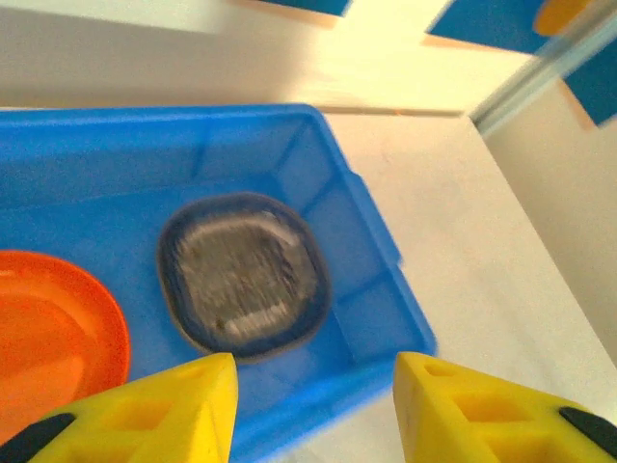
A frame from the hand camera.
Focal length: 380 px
The scene depth at the spot at pixel [101, 135] is 25.7 centimetres.
The scene depth at the spot at pixel [426, 154] is 55.8 centimetres.
The scene depth at the spot at pixel [60, 284] is 26.5 centimetres.
